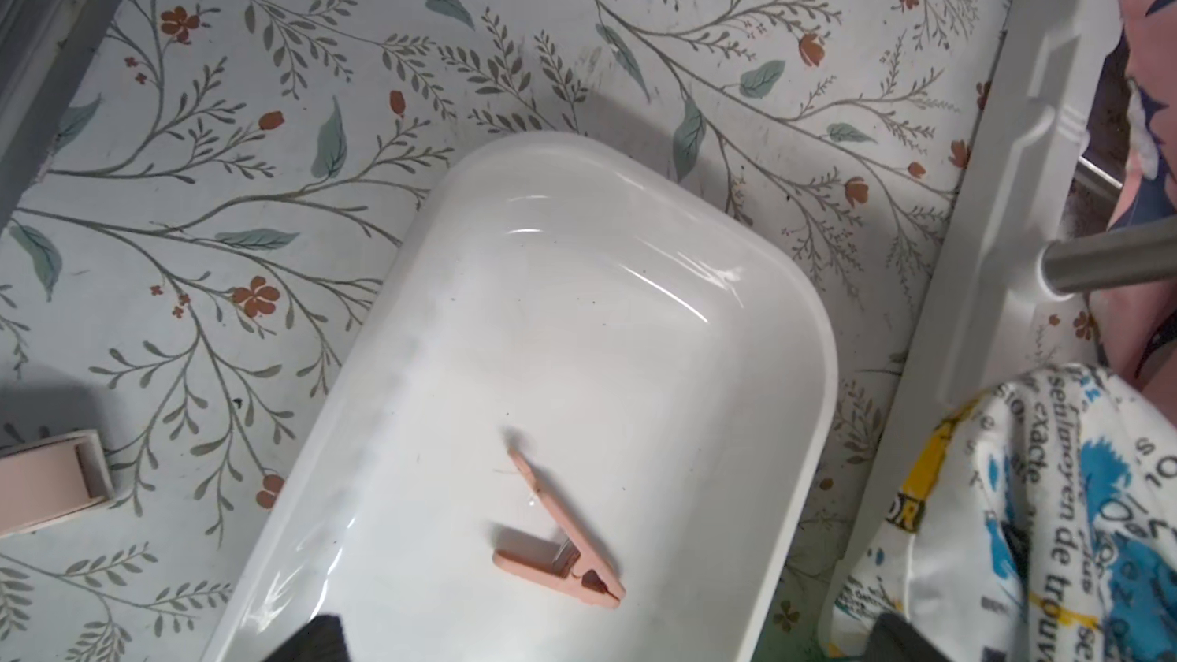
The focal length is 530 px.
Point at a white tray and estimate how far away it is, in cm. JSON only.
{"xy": [588, 317], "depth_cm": 24.2}
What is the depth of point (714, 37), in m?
0.267
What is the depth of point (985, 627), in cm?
15.0
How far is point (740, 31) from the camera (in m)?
0.270
